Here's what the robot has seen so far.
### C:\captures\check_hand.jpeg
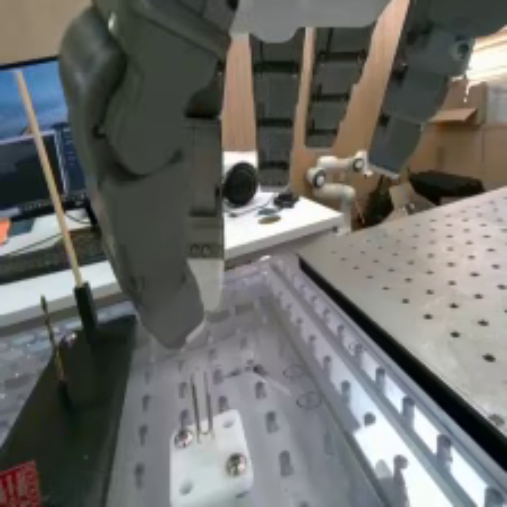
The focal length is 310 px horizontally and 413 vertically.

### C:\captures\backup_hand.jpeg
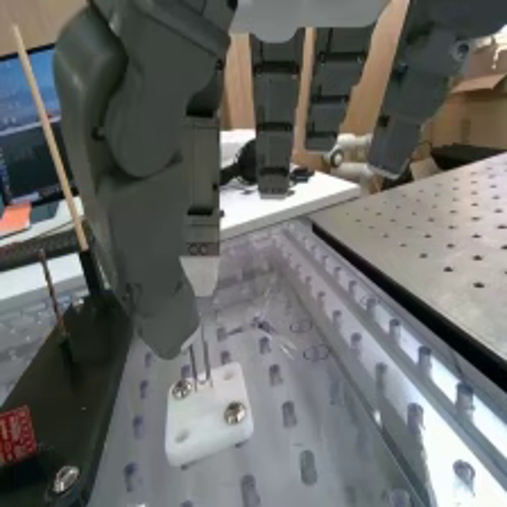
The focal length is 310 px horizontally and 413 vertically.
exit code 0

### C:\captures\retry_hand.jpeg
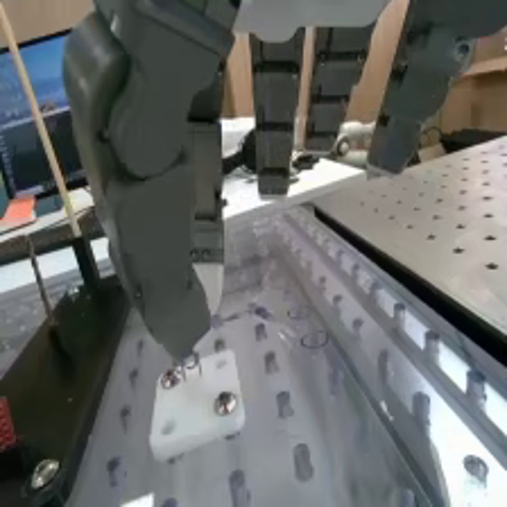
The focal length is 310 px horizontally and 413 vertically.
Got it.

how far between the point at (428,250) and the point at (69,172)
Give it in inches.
Around 39.0in.
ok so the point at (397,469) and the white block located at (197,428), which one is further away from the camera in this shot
The white block located at (197,428).
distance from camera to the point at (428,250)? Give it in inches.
Around 8.6in.
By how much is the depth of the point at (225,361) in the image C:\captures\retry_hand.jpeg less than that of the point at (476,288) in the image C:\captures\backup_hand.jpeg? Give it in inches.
1.7in.
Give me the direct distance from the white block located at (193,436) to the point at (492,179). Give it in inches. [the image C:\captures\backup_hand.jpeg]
Around 15.3in.
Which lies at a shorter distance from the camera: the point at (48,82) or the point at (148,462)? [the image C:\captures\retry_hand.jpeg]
The point at (148,462).
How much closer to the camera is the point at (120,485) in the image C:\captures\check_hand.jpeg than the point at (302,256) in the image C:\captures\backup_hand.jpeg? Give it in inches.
5.0in.
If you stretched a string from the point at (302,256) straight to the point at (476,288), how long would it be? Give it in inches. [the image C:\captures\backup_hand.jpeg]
Around 5.4in.
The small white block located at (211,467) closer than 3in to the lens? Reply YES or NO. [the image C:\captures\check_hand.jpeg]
NO.
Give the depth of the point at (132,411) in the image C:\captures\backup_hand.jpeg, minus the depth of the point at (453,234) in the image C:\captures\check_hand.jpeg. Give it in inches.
-7.6in.
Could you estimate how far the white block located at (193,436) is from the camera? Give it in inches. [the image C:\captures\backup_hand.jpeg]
Around 5.5in.
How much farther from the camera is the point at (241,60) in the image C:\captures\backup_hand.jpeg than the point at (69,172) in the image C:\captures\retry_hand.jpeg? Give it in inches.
57.6in.
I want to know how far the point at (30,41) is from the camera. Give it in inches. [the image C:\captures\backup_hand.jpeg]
Around 81.8in.
